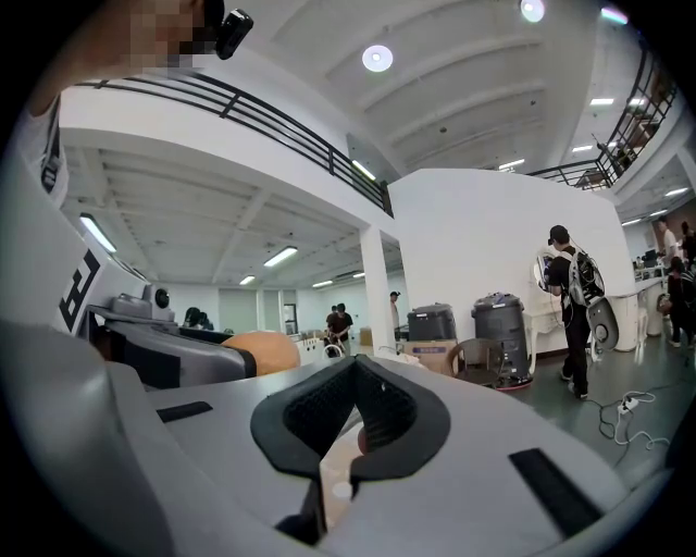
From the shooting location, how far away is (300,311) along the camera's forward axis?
18.187 ft

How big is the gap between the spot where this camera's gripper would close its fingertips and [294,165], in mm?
1788

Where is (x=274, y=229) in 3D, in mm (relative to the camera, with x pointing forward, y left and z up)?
(2400, 1236, 762)

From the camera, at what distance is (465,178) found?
2.188 meters

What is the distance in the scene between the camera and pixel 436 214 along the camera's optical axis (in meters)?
2.502

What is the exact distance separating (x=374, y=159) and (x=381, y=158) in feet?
3.977

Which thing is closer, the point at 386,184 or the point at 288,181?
the point at 288,181

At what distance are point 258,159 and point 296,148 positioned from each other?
86.1 centimetres

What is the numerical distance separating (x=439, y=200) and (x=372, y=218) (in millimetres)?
1291

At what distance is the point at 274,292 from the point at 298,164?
16.768 feet

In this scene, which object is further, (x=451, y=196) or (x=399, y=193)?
(x=399, y=193)

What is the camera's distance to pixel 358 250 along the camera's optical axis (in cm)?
386.9

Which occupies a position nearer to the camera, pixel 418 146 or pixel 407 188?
pixel 407 188

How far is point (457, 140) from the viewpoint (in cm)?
394.6

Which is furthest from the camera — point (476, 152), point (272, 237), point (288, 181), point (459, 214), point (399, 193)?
point (476, 152)

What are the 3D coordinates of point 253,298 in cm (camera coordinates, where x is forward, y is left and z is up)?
(526.6, 348.5, -75.4)

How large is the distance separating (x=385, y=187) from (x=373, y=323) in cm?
285.5

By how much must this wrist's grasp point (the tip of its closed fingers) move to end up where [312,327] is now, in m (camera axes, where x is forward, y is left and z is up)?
(5.490, 1.417, -1.746)

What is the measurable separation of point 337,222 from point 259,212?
1.161 metres

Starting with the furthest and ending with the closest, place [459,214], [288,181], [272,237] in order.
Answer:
1. [272,237]
2. [459,214]
3. [288,181]

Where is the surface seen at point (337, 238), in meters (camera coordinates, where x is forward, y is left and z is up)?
(3.124, 0.294, 0.744)

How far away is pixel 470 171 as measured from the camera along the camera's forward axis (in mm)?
2135

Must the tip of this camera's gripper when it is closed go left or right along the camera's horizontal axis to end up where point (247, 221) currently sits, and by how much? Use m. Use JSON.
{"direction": "left", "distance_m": 1.311}

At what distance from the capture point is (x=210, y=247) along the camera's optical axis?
2513mm

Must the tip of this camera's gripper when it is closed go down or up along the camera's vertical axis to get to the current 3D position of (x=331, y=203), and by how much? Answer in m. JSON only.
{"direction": "up", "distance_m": 0.841}

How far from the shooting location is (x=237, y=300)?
484.5 centimetres

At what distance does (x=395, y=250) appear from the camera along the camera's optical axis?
428.6 cm
